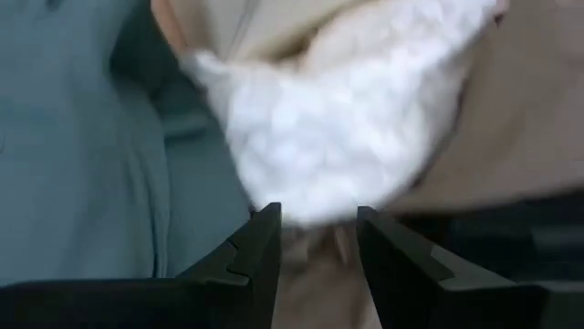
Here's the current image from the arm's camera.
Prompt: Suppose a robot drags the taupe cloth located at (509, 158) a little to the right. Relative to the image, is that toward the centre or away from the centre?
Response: Away from the centre.

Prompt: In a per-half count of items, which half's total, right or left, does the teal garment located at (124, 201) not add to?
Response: Right.

